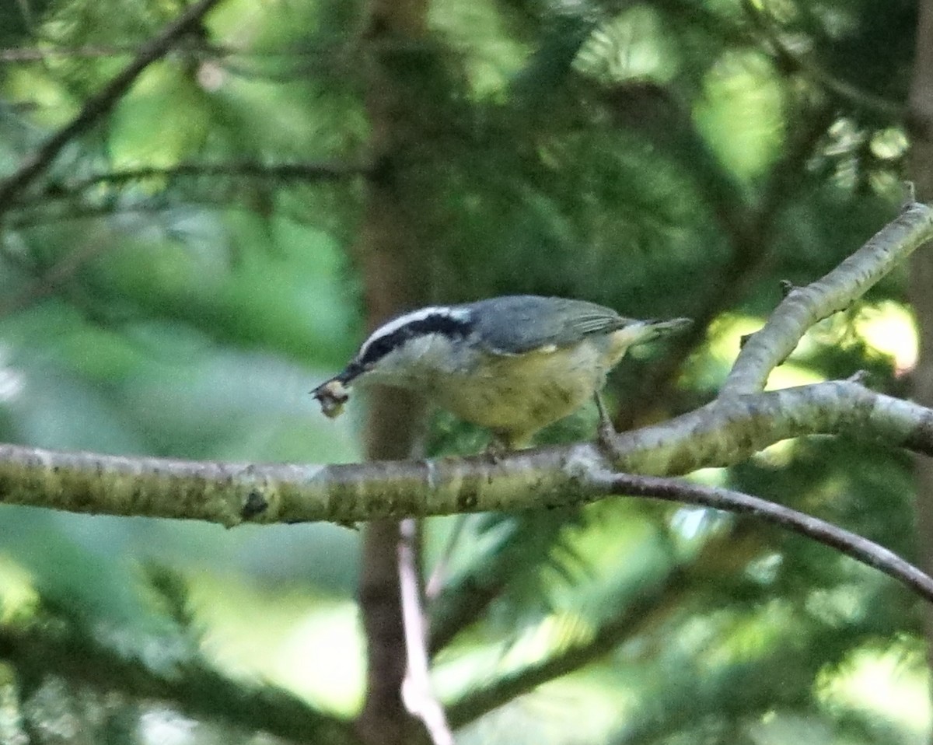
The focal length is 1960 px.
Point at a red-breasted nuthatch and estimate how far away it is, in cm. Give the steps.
Position in the image: (499, 359)
Edges: (314, 390), (686, 323)
Size in the image = √((686 - 314)² + (390 - 323)²) = 378 px
Real size ≈ 11.0 cm
Distance from the camera = focal length × real size / size in the image = 1960 × 11.0 / 378 = 57.0 cm
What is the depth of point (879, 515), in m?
0.620
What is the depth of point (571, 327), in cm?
57.6
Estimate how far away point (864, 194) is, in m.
0.608
